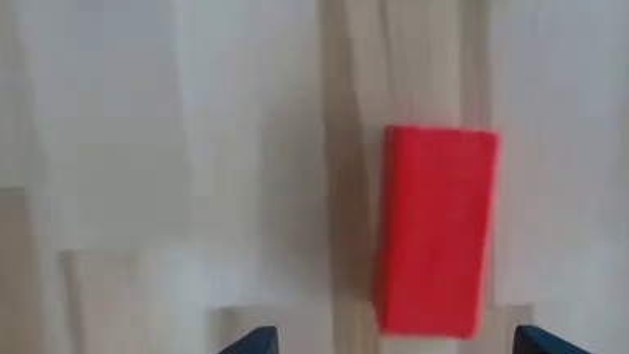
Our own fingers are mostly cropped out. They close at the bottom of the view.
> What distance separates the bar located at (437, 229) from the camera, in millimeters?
151
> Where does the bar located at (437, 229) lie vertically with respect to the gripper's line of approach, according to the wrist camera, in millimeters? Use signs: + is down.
-9
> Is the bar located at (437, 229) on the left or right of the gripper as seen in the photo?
right
